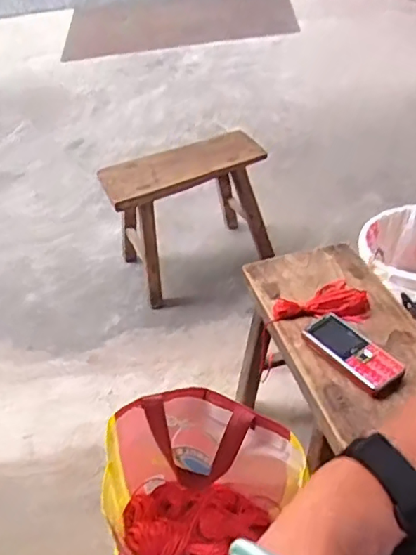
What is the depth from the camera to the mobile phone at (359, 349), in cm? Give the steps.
Edges: (311, 323), (393, 383)
Real size across the line of sight ≈ 12.6 cm
Apparent size = sqrt((393 - 311)^2 + (383 - 323)^2) = 102 px
Focal length ≈ 550 px
Depth = focal length * real size / apparent size = 550 * 12.6 / 102 = 67.9 cm
